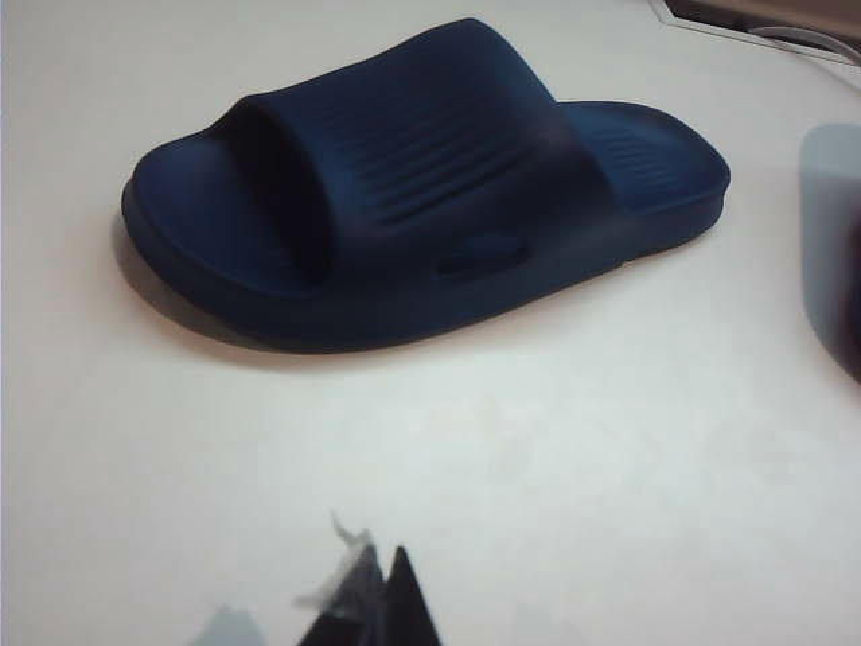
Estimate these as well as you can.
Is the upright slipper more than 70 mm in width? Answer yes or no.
yes
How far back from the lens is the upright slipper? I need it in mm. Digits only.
202
